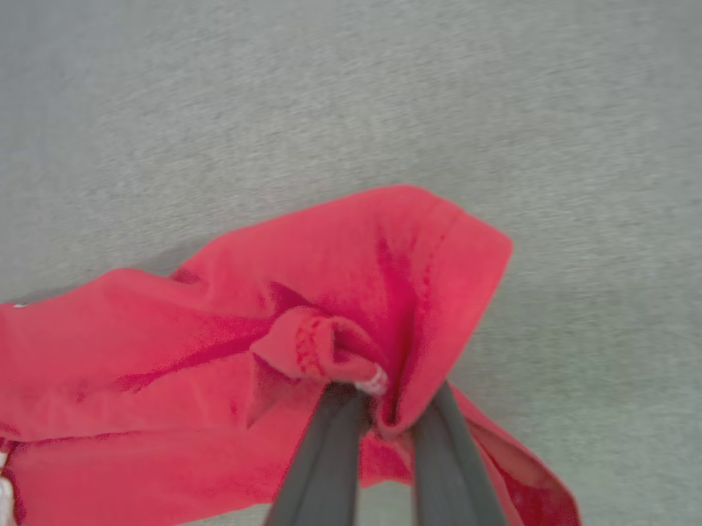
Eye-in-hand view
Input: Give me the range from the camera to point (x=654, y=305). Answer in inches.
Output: 5.3 in
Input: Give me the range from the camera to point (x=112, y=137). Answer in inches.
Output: 8.2 in
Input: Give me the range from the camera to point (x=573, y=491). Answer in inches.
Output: 5.4 in
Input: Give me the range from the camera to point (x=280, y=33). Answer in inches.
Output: 7.5 in
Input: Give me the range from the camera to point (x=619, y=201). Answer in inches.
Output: 5.6 in
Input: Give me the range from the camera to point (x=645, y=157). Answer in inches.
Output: 5.6 in
